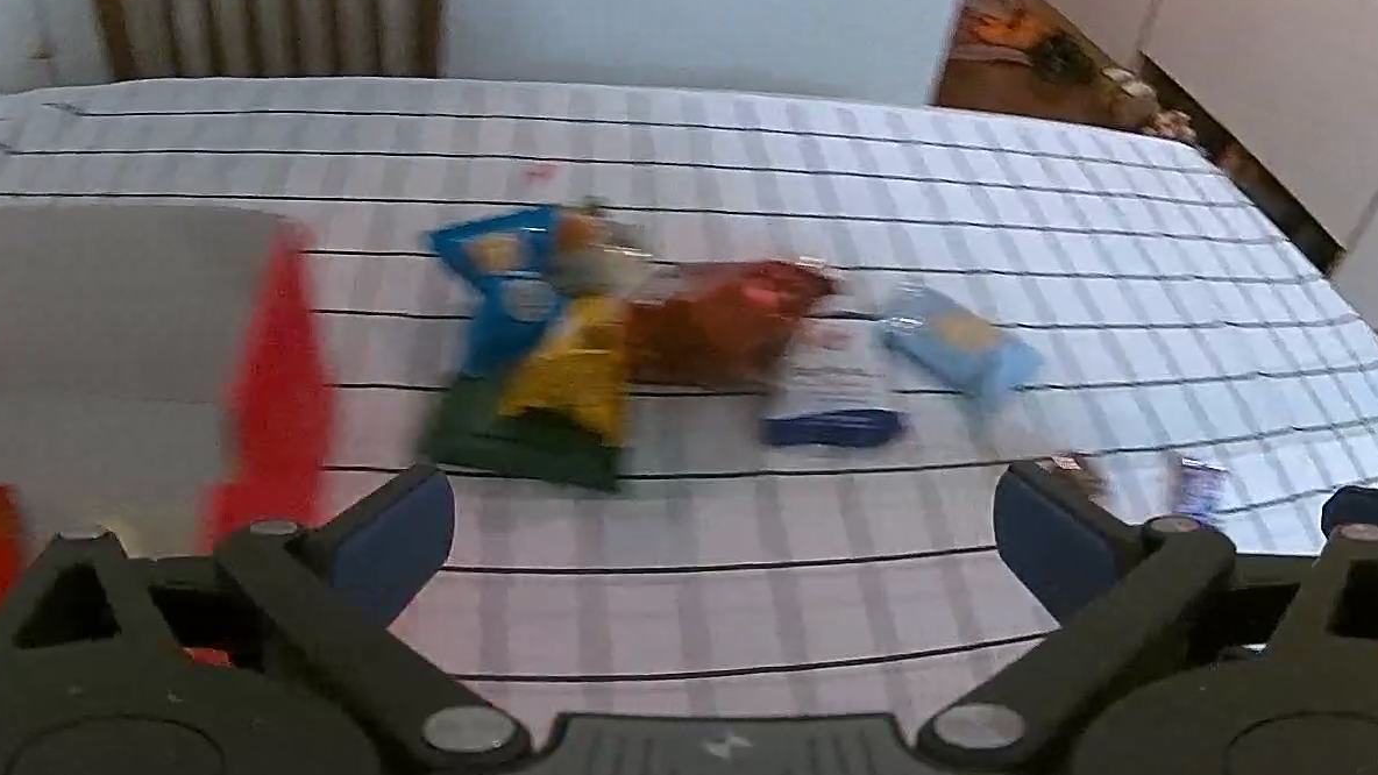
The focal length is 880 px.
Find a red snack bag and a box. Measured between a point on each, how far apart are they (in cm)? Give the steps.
Red snack bag: at (705, 326), depth ~ 36.2 cm
Box: at (123, 363), depth ~ 32.3 cm
Gap in the image plane ~ 26.3 cm
Depth gap = 36.2 - 32.3 = 3.9 cm
Distance = sqrt(gap in the image plane**2 + depth gap**2) = sqrt(26.3**2 + 3.9**2) = 26.6 cm
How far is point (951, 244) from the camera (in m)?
0.534
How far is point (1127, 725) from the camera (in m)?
0.056
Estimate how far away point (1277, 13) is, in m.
1.899
